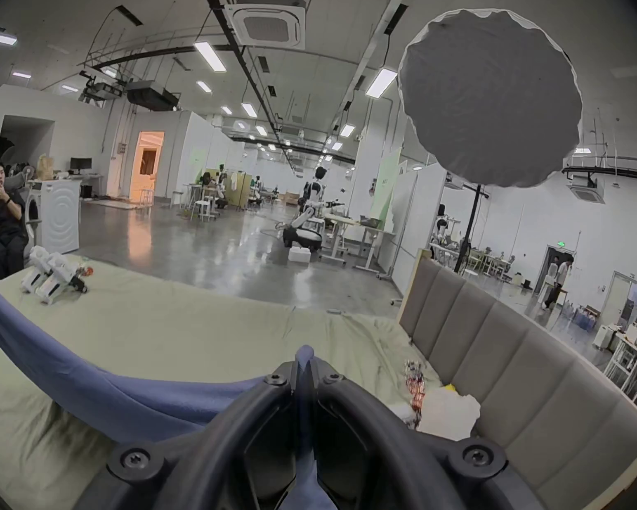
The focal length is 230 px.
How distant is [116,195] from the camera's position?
5197mm

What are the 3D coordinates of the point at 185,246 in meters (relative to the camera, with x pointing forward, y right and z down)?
(3.014, -1.904, -0.129)

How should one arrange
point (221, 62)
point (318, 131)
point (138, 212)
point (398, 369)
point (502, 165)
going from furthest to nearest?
point (318, 131) > point (138, 212) > point (221, 62) > point (502, 165) > point (398, 369)

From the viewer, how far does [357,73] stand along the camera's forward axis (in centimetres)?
425.4

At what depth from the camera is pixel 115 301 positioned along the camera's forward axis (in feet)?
2.223

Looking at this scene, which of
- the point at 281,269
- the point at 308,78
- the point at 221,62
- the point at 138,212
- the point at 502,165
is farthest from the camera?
the point at 308,78

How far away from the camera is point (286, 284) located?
8.510ft

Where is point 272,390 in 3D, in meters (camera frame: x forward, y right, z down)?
(0.074, -0.016, 0.048)

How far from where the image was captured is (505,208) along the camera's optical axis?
624.2cm

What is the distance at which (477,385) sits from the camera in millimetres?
522

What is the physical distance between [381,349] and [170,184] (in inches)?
278.09

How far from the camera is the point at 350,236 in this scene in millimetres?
5430

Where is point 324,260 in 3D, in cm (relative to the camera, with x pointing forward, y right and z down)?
(393.0, 10.8, 9.6)

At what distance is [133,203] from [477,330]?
734.7 centimetres

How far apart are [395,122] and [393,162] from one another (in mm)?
2652

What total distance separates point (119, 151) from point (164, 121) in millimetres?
1668

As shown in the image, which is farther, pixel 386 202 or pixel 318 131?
pixel 318 131

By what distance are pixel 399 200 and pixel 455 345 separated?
338.3 centimetres

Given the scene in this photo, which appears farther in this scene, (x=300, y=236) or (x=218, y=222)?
(x=218, y=222)

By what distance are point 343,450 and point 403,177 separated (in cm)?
414.5

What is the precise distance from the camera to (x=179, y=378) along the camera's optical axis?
48.5 cm

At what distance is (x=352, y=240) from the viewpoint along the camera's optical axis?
17.831 ft

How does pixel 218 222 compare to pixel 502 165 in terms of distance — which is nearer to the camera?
pixel 502 165
